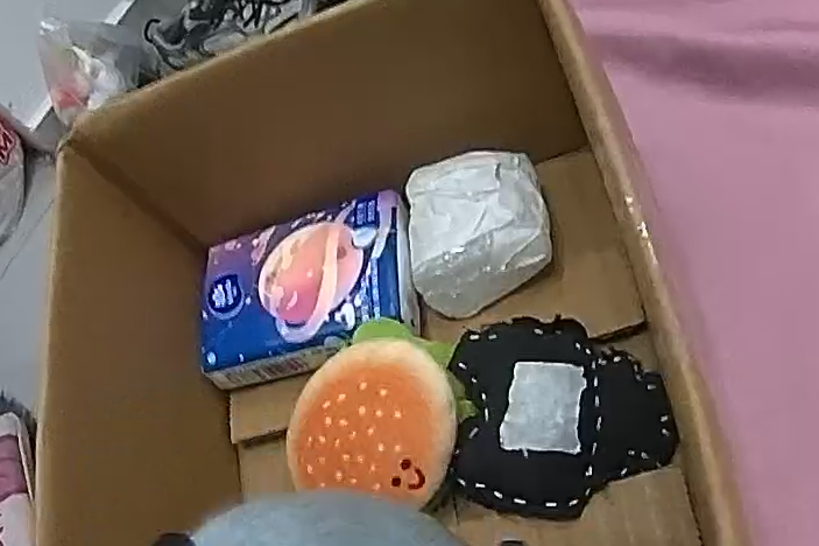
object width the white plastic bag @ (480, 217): 43 millimetres
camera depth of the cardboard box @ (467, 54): 243 millimetres
